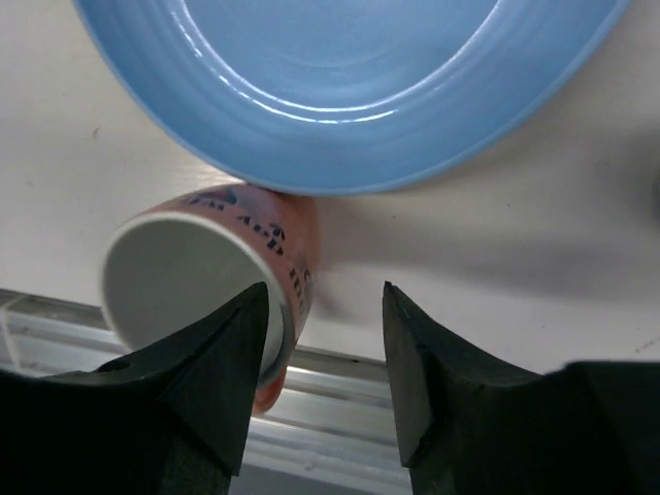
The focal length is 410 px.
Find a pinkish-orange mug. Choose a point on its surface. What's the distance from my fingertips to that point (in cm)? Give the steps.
Where the fingertips would meet: pixel (323, 295), depth: about 14.9 cm
Pinkish-orange mug: pixel (189, 253), depth: about 14.9 cm
Ahead = object depth - fingertip depth = 14.9 - 14.9 = 0.0 cm
Right of the fingertips: about -5.0 cm
Down from the fingertips: about -1.6 cm
Distance = sqrt(ahead^2 + right^2 + down^2) = sqrt(0.0^2 + (-5.0)^2 + (-1.6)^2) = 5.2 cm
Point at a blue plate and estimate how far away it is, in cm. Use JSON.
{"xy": [307, 97], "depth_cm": 16.2}
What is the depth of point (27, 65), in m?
0.204
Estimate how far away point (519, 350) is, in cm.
20.7
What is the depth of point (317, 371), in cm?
23.7
